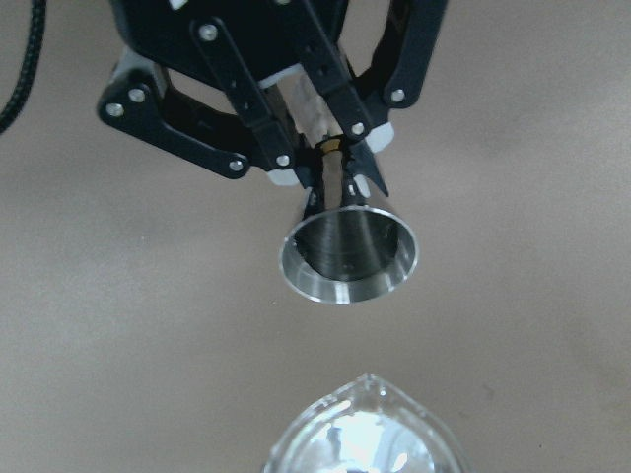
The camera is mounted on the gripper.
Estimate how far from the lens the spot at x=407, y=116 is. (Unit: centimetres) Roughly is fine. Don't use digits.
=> thirty centimetres
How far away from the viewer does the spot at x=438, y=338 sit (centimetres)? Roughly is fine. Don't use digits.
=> thirty-five centimetres
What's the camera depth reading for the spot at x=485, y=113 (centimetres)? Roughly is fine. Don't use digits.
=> twenty-nine centimetres
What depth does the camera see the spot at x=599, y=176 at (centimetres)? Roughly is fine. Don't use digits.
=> thirty centimetres
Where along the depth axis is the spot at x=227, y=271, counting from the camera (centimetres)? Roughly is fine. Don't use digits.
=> thirty-four centimetres
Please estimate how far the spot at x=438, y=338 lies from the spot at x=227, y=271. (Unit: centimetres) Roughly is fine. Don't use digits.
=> seventeen centimetres
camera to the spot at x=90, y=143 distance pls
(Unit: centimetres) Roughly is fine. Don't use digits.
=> thirty-one centimetres
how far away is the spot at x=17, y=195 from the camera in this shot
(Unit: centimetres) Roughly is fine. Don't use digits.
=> thirty-three centimetres
